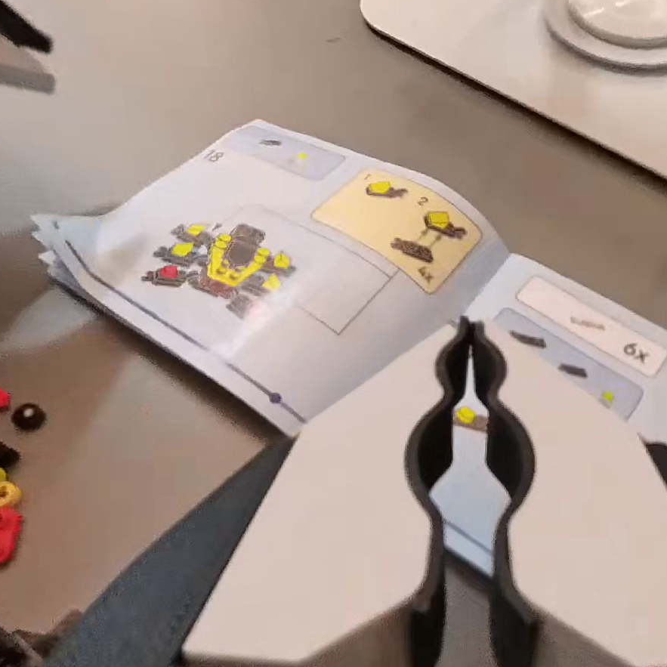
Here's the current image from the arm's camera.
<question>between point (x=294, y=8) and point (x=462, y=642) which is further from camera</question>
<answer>point (x=294, y=8)</answer>
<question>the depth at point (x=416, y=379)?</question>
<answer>roughly 10.8 centimetres</answer>
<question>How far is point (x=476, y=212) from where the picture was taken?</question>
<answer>roughly 21.3 centimetres</answer>
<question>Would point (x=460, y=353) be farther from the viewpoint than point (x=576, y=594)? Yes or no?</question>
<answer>yes</answer>
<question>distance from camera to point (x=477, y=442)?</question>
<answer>roughly 17.5 centimetres</answer>
